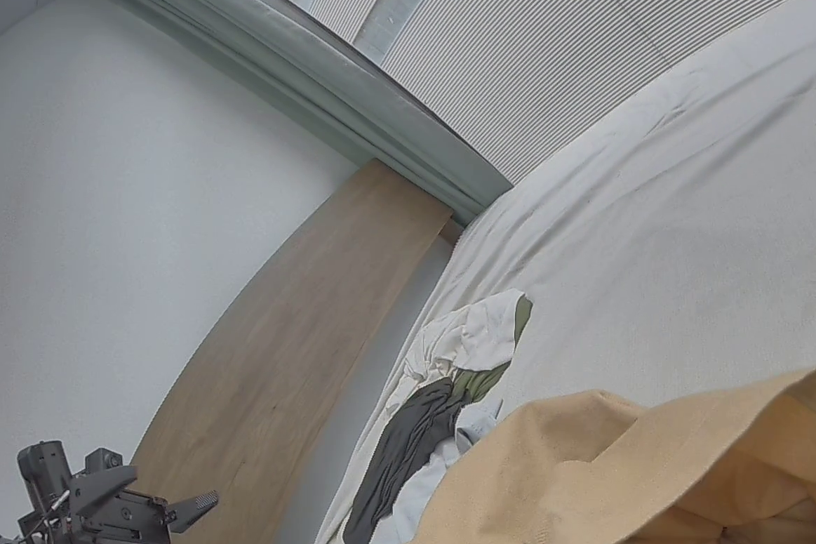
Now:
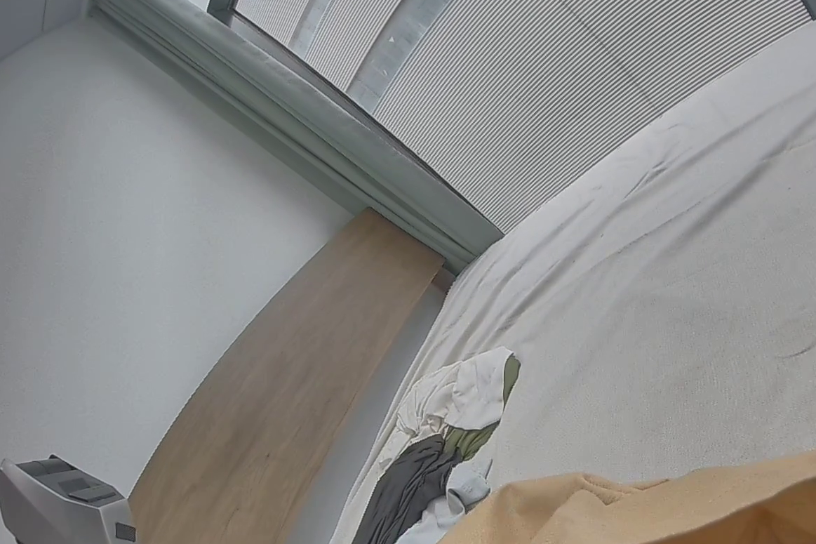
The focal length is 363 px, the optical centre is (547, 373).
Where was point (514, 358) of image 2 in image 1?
[526, 299]
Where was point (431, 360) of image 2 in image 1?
[440, 308]
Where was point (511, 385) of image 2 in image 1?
[523, 325]
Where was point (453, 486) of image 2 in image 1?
[462, 426]
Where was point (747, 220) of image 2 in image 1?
[772, 154]
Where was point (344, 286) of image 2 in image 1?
[350, 237]
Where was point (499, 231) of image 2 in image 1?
[509, 183]
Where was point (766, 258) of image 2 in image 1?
[793, 188]
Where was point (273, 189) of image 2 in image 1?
[277, 143]
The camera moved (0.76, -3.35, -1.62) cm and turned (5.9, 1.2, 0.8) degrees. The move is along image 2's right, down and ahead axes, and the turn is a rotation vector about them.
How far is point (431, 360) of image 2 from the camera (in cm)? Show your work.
Match in image 1: (440, 308)
Lens distortion: small
Corrected for the turn = (440, 308) rotated by (-5.9, -1.2, -0.8) degrees = (432, 347)
Shift in y = 347 − 360 = -13 px
Pixels from centre = 347 − 373 = -26 px
Depth = (focal length × move down − pixels from centre × move ahead) / shift = (363 × (-3.35) − (-26) × (-1.62)) / (-13) = (-1216.05 − 42.12) / (-13) = -1258.17 / (-13) = 96.8 cm
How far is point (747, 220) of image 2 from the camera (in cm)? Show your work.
Match in image 1: (772, 154)
Lens distortion: too large to triangulate
Depth by eye ≈ 35.8 cm
